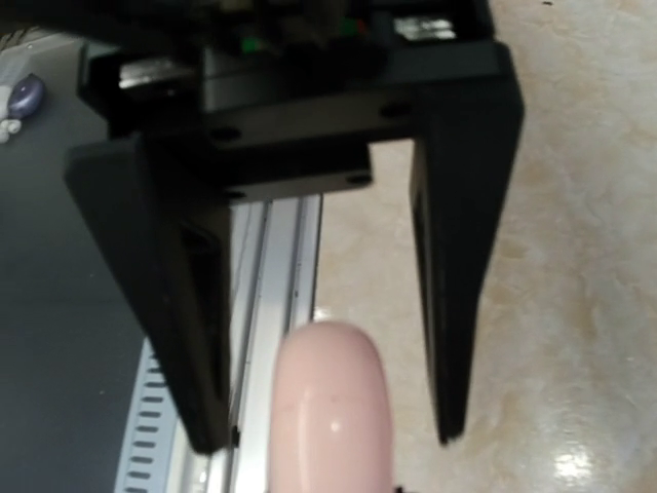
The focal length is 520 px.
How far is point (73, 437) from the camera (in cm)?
35.3
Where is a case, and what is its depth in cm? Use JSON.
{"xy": [331, 412], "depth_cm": 8.1}
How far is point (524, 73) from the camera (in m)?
0.445
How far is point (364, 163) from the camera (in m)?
0.150
